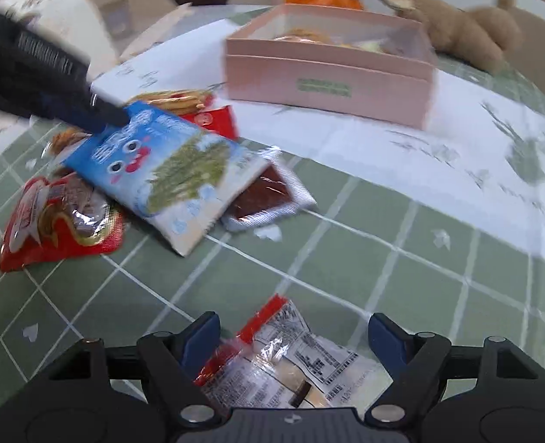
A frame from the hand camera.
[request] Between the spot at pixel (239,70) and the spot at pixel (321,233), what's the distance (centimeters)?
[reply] 18.5 cm
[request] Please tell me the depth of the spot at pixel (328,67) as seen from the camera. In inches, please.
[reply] 10.1 in
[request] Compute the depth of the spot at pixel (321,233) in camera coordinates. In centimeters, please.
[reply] 19.6 cm
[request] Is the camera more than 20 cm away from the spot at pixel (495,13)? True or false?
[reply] True
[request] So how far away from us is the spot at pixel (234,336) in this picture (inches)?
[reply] 6.1 in
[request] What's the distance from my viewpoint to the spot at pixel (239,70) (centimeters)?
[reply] 28.3 cm
